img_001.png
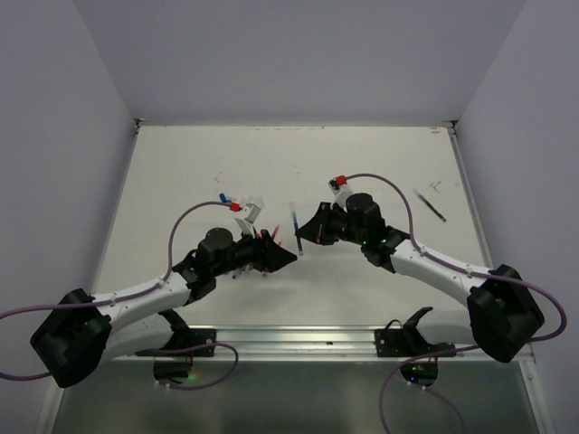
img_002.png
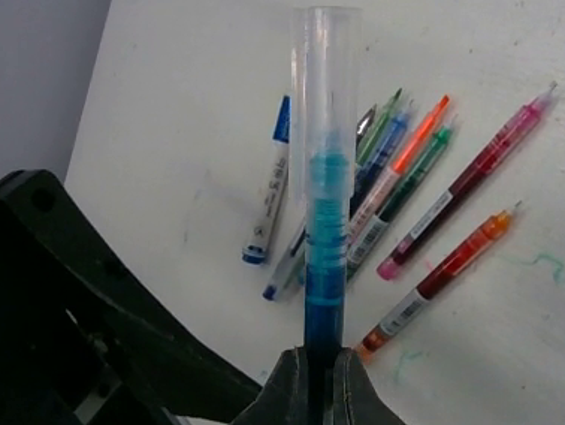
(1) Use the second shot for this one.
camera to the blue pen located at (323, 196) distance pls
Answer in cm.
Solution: 13.0
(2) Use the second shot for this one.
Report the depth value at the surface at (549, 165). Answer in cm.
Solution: 25.0
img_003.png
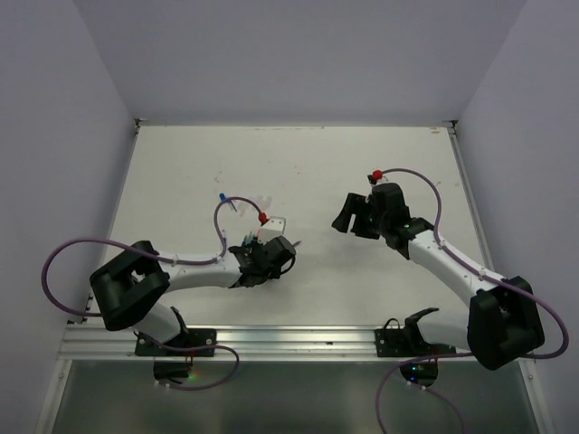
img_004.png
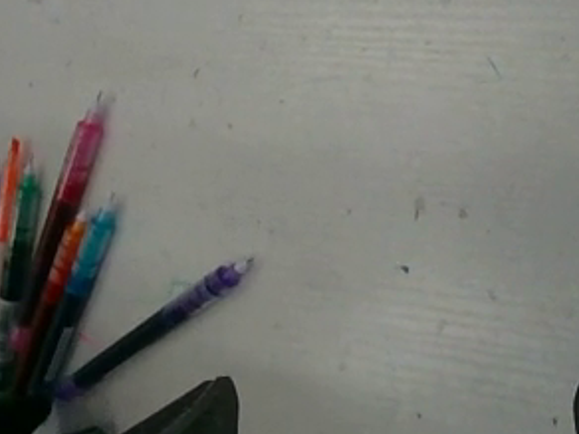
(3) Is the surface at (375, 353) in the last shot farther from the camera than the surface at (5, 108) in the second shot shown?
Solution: Nope
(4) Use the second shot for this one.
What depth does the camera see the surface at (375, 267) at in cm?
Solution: 31.7
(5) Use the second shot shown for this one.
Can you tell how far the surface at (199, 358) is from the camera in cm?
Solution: 19.6
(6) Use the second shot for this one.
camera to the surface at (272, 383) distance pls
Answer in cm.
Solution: 11.6
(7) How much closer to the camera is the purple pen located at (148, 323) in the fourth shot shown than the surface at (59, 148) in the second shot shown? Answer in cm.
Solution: 38.2
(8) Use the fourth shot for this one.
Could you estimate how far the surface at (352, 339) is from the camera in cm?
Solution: 26.2
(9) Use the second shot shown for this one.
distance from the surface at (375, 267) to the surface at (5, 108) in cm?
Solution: 49.9
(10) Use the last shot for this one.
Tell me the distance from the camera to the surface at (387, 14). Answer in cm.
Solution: 24.4
